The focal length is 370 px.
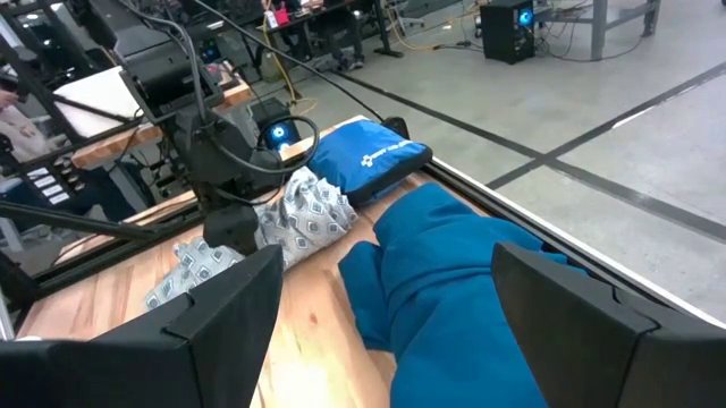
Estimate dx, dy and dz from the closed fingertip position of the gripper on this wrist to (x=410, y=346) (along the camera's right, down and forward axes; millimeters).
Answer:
(31, 104, 207)

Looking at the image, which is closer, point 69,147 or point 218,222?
point 218,222

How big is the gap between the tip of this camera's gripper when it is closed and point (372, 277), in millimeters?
338

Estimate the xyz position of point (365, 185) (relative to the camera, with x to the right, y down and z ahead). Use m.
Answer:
(0.006, -0.028, 0.580)

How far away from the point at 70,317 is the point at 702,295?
1.758 meters

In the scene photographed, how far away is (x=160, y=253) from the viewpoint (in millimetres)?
689

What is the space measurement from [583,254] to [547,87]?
282.3 centimetres

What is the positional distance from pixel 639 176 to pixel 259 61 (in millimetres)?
4376

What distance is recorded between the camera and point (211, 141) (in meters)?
0.367

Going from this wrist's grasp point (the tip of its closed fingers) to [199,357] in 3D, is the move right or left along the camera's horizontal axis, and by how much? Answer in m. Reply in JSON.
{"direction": "left", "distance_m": 0.038}

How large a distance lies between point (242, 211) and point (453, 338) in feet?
0.897

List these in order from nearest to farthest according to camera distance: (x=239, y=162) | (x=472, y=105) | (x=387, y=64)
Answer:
(x=239, y=162), (x=472, y=105), (x=387, y=64)

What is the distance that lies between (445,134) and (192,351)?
2.728m

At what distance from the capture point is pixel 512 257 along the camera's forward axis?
94 millimetres

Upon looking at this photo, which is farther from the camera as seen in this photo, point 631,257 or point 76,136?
point 76,136

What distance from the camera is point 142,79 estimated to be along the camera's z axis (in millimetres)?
371

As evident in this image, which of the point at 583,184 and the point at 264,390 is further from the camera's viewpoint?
the point at 583,184

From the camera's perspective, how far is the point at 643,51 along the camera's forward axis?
2.825 m

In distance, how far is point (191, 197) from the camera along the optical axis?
0.830 metres

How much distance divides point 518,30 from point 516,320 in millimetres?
3717

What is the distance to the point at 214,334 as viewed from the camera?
2.64 inches

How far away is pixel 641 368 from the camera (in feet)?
0.188

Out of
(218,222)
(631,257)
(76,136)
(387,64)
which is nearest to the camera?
(218,222)

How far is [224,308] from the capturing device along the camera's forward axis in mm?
70

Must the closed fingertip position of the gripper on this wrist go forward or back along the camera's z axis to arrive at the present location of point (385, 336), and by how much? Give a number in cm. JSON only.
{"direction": "forward", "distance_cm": 28.7}

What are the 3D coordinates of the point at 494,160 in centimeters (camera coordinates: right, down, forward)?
(79.7, -25.9, 222.0)

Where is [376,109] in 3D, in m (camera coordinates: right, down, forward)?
(0.134, -0.874, 3.435)
